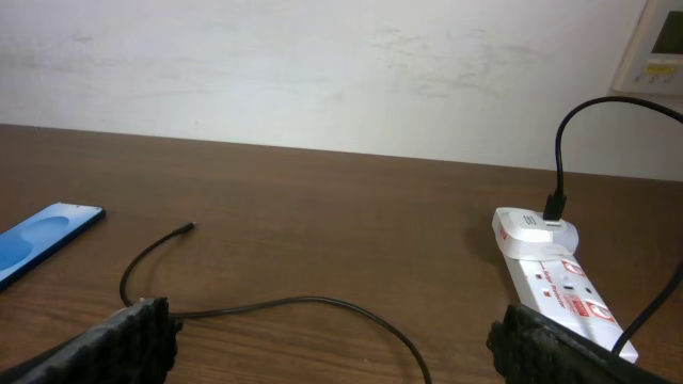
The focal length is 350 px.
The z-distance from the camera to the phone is thirty-eight centimetres.
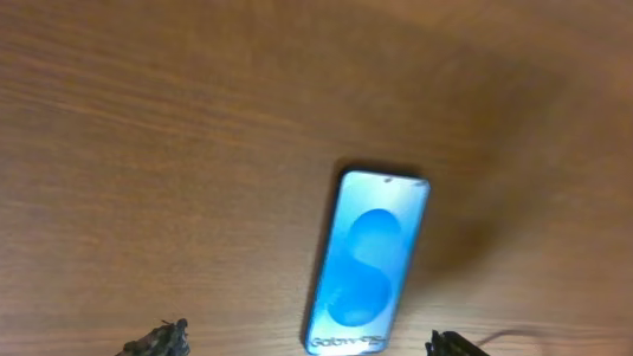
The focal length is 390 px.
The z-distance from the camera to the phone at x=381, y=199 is twenty-eight centimetres.
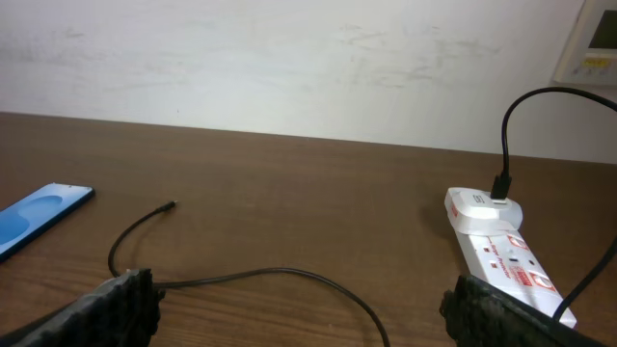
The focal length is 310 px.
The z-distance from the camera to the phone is thirty-eight centimetres.
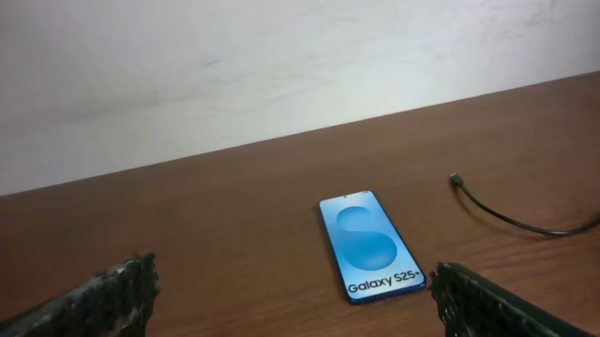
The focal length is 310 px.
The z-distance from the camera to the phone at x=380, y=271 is thirty centimetres.
